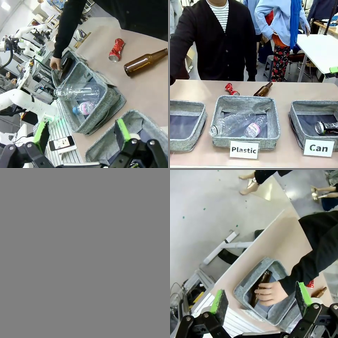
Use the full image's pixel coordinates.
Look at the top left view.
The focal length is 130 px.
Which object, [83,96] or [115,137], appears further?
[83,96]

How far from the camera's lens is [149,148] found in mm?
85

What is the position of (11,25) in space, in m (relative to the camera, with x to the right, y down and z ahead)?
(-3.078, -2.510, 4.371)

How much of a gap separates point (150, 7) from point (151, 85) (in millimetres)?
421

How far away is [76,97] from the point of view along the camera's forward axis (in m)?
0.590

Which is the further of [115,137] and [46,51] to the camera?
[46,51]

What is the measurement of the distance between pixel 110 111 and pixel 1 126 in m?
4.117

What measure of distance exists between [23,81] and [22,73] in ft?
1.557

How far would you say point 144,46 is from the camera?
0.521m

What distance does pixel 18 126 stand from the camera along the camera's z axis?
391.3 cm

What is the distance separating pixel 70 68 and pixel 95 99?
0.391 m

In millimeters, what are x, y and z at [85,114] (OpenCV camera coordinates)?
(7, 128, 531)

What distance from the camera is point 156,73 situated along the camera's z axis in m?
0.415

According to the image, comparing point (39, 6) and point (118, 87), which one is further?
point (39, 6)

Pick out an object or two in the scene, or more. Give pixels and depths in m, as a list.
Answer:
- red can (116, 50): 0.594 m

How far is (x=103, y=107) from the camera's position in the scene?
418 mm

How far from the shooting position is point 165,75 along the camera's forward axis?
38.3 cm

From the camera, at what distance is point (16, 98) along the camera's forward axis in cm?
79.4
